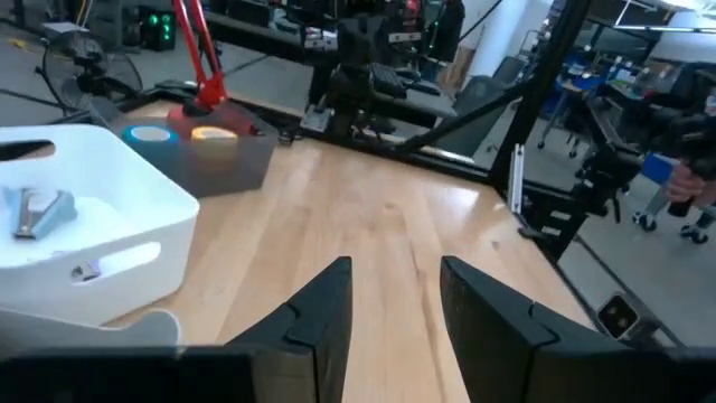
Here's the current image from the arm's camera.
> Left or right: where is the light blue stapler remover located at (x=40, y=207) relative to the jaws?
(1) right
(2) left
2
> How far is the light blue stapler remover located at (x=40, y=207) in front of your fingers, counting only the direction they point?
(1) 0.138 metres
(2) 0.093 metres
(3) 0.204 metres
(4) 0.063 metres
3
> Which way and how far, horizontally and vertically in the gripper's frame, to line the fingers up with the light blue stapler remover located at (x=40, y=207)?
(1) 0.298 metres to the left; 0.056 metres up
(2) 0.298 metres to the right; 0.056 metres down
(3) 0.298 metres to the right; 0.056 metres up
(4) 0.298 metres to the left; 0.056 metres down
4
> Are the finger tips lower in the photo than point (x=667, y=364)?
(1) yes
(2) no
2
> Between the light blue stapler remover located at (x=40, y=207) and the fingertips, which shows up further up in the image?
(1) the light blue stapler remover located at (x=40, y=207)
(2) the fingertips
1
